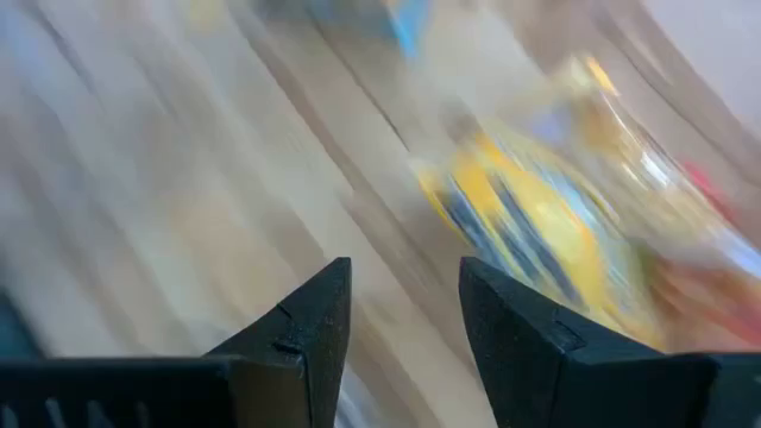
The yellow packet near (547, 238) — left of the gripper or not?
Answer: no
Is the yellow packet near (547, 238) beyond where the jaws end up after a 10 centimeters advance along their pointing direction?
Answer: no
